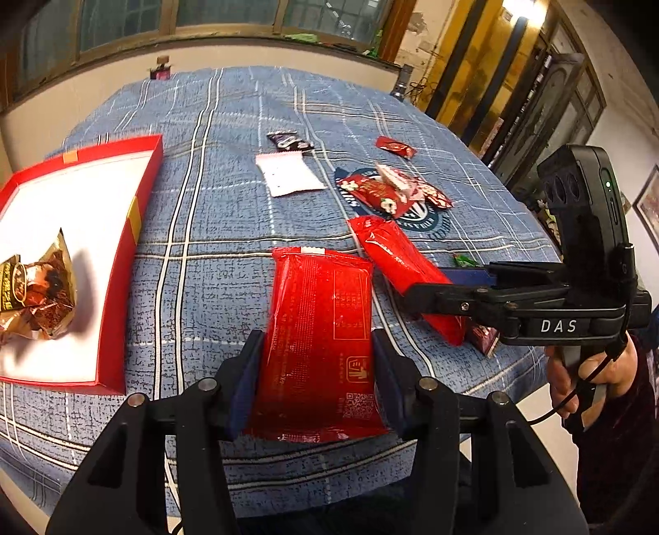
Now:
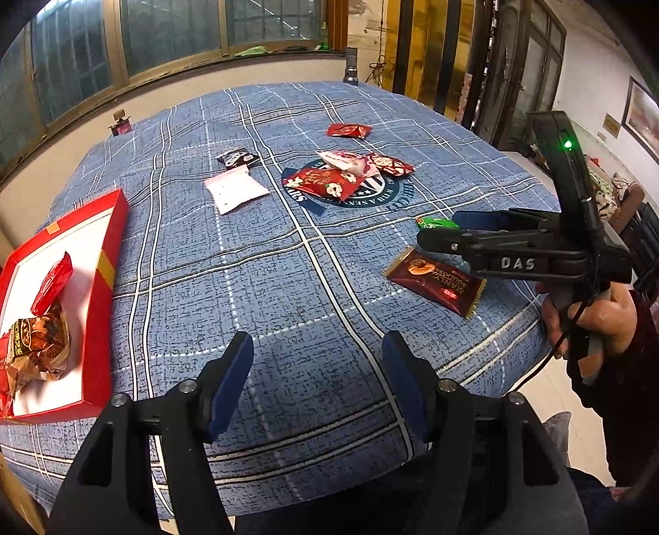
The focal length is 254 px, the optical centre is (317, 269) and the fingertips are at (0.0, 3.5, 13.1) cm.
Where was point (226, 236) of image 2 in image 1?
[278, 221]
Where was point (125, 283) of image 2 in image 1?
[152, 242]
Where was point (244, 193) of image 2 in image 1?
[299, 181]
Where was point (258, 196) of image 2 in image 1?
[314, 188]
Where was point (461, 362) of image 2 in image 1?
[478, 390]
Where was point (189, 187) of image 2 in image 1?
[238, 156]
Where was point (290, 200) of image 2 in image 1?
[344, 203]
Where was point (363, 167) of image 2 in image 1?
[413, 190]
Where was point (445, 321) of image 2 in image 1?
[471, 353]
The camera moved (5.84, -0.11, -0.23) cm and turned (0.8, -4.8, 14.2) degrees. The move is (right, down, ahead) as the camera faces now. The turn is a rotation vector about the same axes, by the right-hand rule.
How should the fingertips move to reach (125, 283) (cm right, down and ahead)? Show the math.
In image 1: (152, 242)
Lens distortion: too large to triangulate
Estimated depth ≈ 18.5 cm
Right of the camera ≈ -17.7 cm
Down from the camera ≈ 1.2 cm
Offset = (right, down, depth) - fingertips = (-17.7, 1.2, 18.5) - (0.0, 3.5, 13.1) = (-17.7, -2.3, 5.4) cm
If I closed now, would that point be between the fingertips? no
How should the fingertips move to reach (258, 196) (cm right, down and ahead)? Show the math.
In image 1: (314, 188)
Lens distortion: small
Corrected for the turn = (314, 188) rotated by (-0.8, 4.8, -14.2) degrees = (316, 192)
Disparity in x = 316 - 258 = 58 px
Pixels from centre = 316 - 317 = -1 px
Depth = (focal length · move right - pixels from centre · move ahead) / disparity = (254 · 5.84 - (-1) · (-0.23)) / 58 = (1483.36 - 0.23) / 58 = 1483.13 / 58 = 25.6 cm
Right of the camera ≈ -6.2 cm
Down from the camera ≈ -7.8 cm
Offset = (right, down, depth) - fingertips = (-6.2, -7.8, 25.6) - (0.0, 3.5, 13.1) = (-6.2, -11.3, 12.5) cm
If I closed now, would that point be between the fingertips? no
